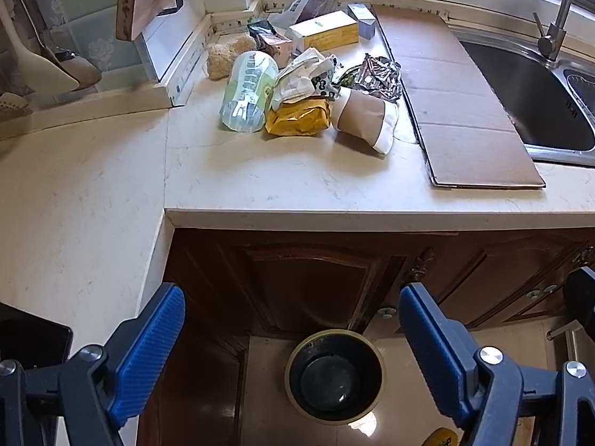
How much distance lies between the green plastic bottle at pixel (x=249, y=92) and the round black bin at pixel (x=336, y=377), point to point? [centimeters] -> 84.4
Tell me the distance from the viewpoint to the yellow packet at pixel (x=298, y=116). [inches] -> 15.1
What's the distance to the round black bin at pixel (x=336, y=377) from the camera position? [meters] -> 0.875
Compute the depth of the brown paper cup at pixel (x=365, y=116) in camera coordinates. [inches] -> 14.3
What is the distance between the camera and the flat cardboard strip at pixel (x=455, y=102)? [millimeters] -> 419
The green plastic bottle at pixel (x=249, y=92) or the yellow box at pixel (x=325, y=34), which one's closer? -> green plastic bottle
